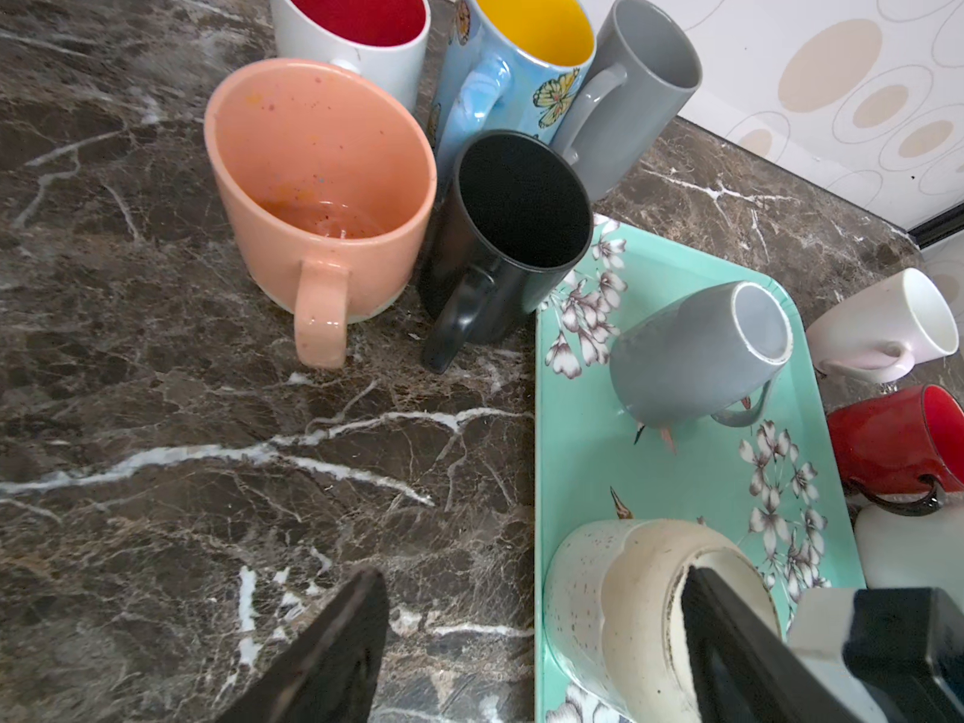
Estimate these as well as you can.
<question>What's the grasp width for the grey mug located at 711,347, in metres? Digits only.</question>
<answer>0.077</answer>
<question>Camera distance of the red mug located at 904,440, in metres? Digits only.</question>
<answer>0.346</answer>
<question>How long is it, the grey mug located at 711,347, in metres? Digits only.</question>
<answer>0.117</answer>
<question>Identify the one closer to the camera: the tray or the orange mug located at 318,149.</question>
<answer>orange mug</answer>
